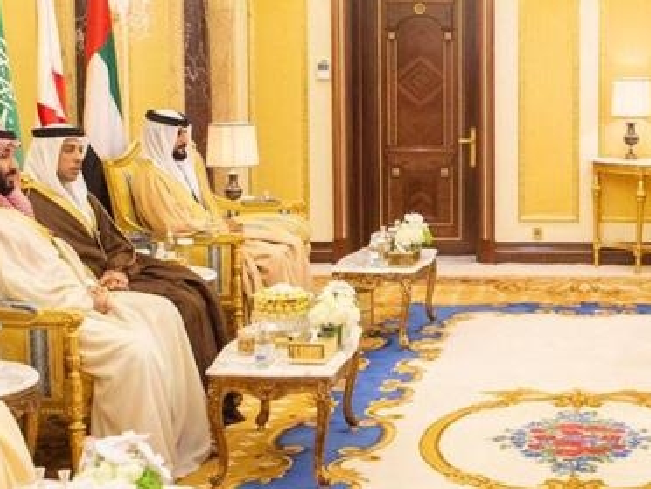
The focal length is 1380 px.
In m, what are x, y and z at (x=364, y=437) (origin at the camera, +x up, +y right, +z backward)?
(-0.96, 0.20, -6.93)

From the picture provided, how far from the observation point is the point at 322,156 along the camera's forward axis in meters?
13.1

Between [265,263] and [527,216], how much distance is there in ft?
14.3

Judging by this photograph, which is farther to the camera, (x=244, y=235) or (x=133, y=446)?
(x=244, y=235)

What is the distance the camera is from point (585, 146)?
42.0ft

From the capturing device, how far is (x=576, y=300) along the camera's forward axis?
10897mm

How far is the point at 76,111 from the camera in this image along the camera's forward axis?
9506 mm

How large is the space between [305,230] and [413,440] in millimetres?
3888

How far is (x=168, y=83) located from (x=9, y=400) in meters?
6.50

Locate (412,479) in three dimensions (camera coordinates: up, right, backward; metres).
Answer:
(-1.06, 0.39, -6.21)

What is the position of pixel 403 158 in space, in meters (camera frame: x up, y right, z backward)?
(0.83, 0.75, -13.33)

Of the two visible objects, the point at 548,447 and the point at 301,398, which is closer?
the point at 548,447

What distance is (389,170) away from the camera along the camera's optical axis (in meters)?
13.4

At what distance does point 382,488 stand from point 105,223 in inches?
109

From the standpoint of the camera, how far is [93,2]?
917 cm

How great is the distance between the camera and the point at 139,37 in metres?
10.9

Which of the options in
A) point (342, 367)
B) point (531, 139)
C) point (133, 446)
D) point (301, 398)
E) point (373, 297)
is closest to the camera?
point (133, 446)

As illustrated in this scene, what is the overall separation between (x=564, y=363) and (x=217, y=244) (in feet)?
7.55

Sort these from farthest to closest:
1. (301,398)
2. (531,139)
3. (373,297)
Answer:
(531,139)
(373,297)
(301,398)

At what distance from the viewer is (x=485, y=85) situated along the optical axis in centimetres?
1276

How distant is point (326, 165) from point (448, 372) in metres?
5.03

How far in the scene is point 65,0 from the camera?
9.28 m

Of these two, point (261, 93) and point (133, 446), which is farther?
point (261, 93)
